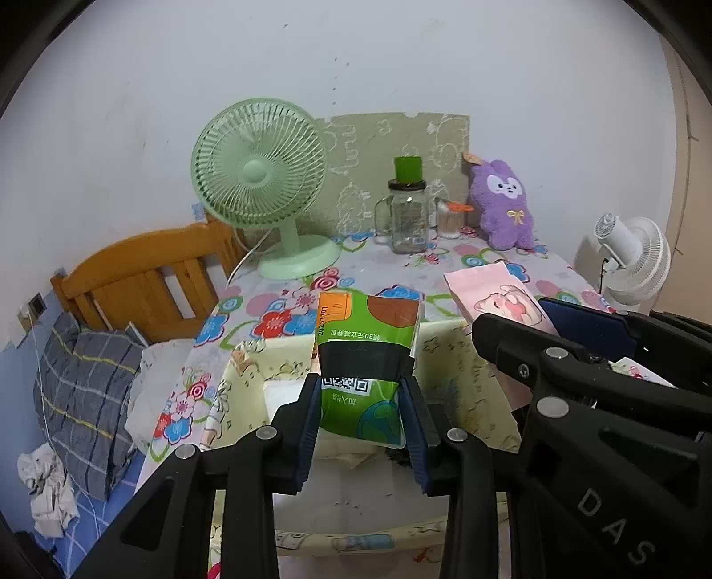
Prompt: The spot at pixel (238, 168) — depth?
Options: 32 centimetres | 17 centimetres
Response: 32 centimetres

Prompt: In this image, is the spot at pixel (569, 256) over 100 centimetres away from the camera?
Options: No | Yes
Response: No

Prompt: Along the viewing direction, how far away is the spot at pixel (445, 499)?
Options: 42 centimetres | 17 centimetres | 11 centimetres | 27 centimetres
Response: 17 centimetres

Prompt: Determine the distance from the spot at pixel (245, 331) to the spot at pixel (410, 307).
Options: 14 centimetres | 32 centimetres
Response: 32 centimetres

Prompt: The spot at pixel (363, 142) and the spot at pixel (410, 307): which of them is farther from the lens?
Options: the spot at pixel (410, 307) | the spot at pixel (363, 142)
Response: the spot at pixel (363, 142)

